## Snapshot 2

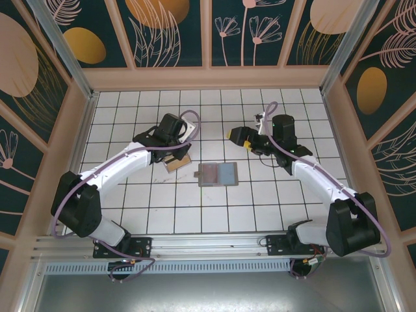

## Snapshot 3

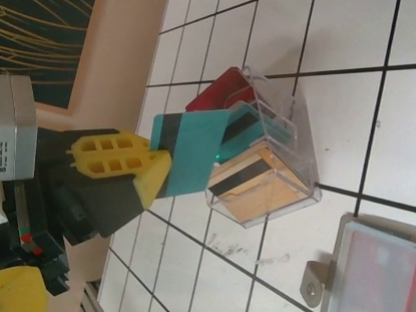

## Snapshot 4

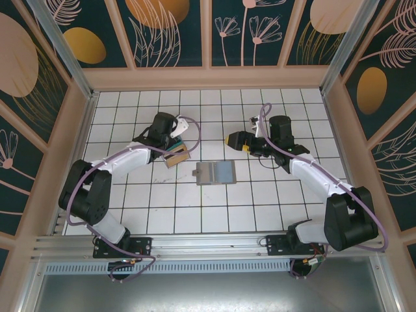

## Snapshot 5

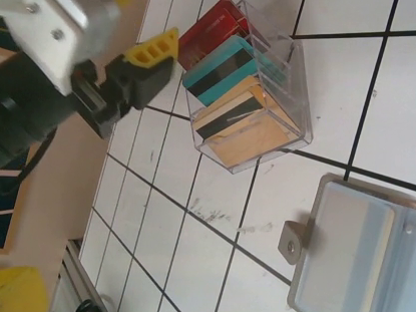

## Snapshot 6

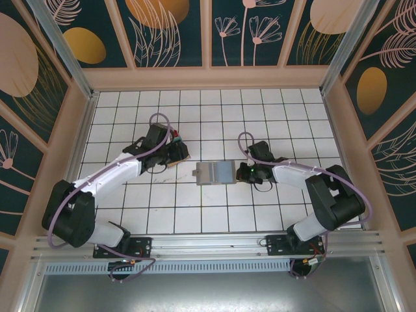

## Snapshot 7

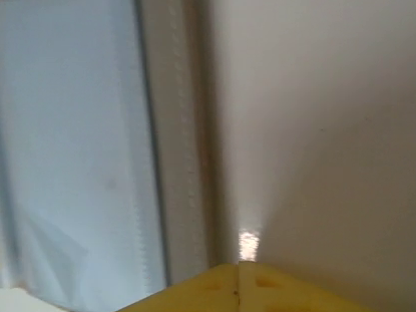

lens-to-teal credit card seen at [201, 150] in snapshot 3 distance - 29.0 cm
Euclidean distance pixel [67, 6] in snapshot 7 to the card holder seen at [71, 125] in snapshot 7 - 3.2 cm
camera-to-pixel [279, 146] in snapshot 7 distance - 8.7 cm
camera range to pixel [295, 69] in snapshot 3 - 38.3 cm
